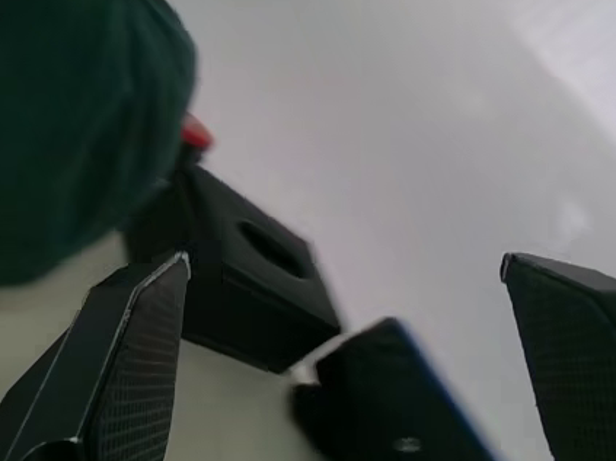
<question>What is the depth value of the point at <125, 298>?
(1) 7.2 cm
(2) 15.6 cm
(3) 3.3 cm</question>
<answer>1</answer>
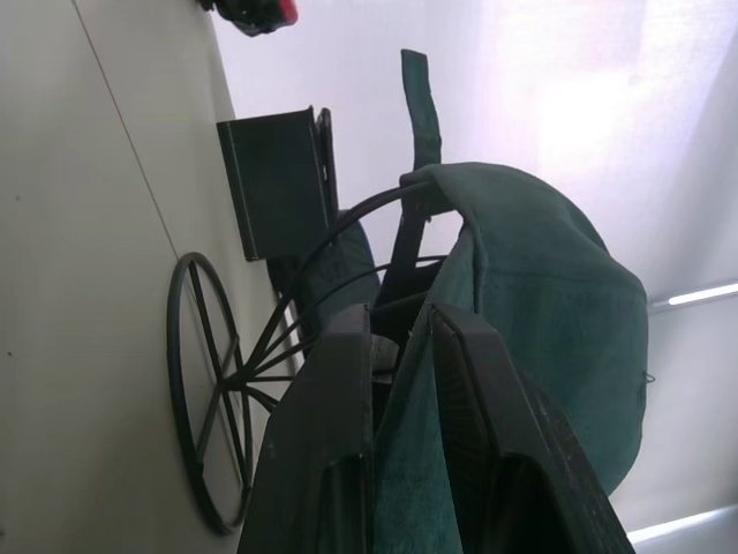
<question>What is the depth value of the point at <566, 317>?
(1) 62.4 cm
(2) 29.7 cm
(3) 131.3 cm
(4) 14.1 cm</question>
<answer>4</answer>
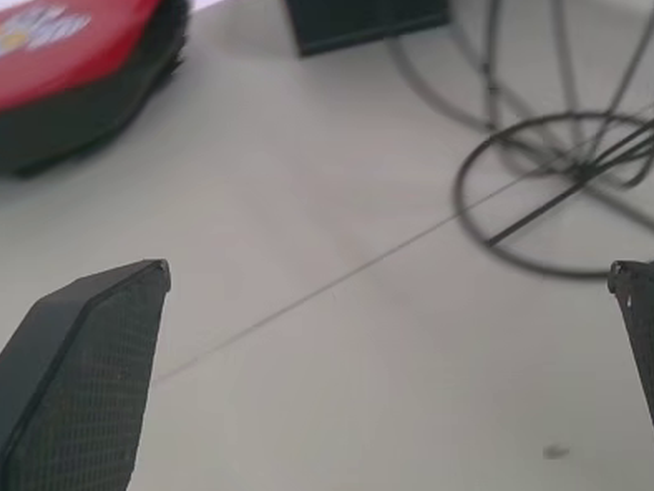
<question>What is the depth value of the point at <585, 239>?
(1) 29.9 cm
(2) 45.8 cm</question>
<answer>1</answer>
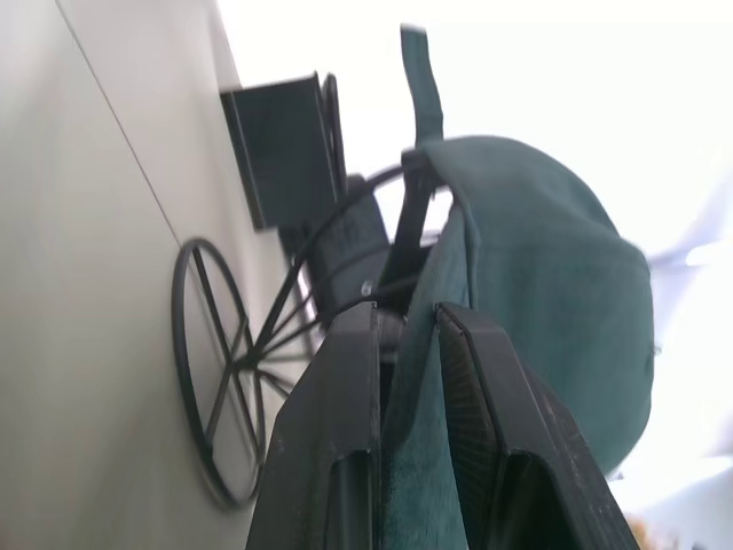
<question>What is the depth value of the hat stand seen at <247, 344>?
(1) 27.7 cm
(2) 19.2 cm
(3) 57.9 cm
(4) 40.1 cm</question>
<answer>1</answer>
